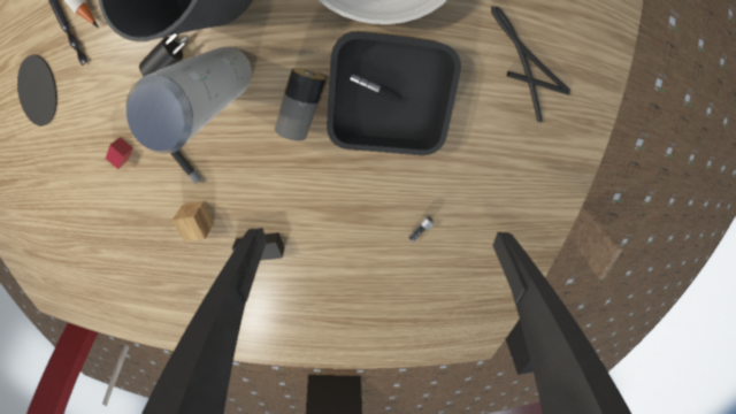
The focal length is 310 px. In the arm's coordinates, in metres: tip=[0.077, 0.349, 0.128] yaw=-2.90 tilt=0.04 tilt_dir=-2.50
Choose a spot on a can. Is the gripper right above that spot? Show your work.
Can: at (185, 98)
Going straight down, the gripper lands at: (365, 105)
Error right in the picture: about -0.111 m
Error up in the picture: about 0.047 m
Picture right, in the arm's axes = (cos(yaw), sin(yaw)) = (cos(-2.90), sin(-2.90)) = (-0.971, -0.239)
Picture up, in the arm's axes = (-sin(yaw), cos(yaw)) = (0.239, -0.971)
Move = error right * picture right + error up * picture up = -0.111 * (-0.971, -0.239) + 0.047 * (0.239, -0.971) = (0.119, -0.019) m
Target = tip + move = (0.077, 0.349) + (0.119, -0.019) = (0.196, 0.330) m
Distance to move = sqrt(0.119^2 + (-0.019)^2) = 0.121 m
Lined up (within 0.02 m)? 0.121 >= 0.02, so no
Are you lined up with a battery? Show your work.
Battery: at (299, 104)
Going straight down, the gripper lands at: (365, 105)
Error right in the picture: about -0.059 m
Error up in the picture: about 0.010 m
Picture right, in the arm's axes = (cos(yaw), sin(yaw)) = (cos(-2.90), sin(-2.90)) = (-0.971, -0.239)
Picture up, in the arm's axes = (-sin(yaw), cos(yaw)) = (0.239, -0.971)
Move = error right * picture right + error up * picture up = -0.059 * (-0.971, -0.239) + 0.010 * (0.239, -0.971) = (0.060, 0.004) m
Target = tip + move = (0.077, 0.349) + (0.060, 0.004) = (0.137, 0.353) m
Distance to move = sqrt(0.060^2 + 0.004^2) = 0.060 m
Lined up (within 0.02 m)? 0.060 >= 0.02, so no
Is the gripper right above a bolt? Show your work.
Bolt: at (423, 224)
Going straight down, the gripper lands at: (365, 105)
Error right in the picture: about 0.072 m
Error up in the picture: about -0.137 m
Picture right, in the arm's axes = (cos(yaw), sin(yaw)) = (cos(-2.90), sin(-2.90)) = (-0.971, -0.239)
Picture up, in the arm's axes = (-sin(yaw), cos(yaw)) = (0.239, -0.971)
Move = error right * picture right + error up * picture up = 0.072 * (-0.971, -0.239) + (-0.137) * (0.239, -0.971) = (-0.103, 0.116) m
Target = tip + move = (0.077, 0.349) + (-0.103, 0.116) = (-0.026, 0.465) m
Distance to move = sqrt((-0.103)^2 + 0.116^2) = 0.155 m
Lined up (within 0.02 m)? 0.155 >= 0.02, so no
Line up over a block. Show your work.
Block: at (193, 221)
Going straight down, the gripper lands at: (365, 105)
Error right in the picture: about -0.196 m
Error up in the picture: about -0.119 m
Picture right, in the arm's axes = (cos(yaw), sin(yaw)) = (cos(-2.90), sin(-2.90)) = (-0.971, -0.239)
Picture up, in the arm's axes = (-sin(yaw), cos(yaw)) = (0.239, -0.971)
Move = error right * picture right + error up * picture up = -0.196 * (-0.971, -0.239) + (-0.119) * (0.239, -0.971) = (0.162, 0.162) m
Target = tip + move = (0.077, 0.349) + (0.162, 0.162) = (0.239, 0.511) m
Distance to move = sqrt(0.162^2 + 0.162^2) = 0.229 m
Lined up before the move (within 0.02 m)? 0.229 >= 0.02, so no
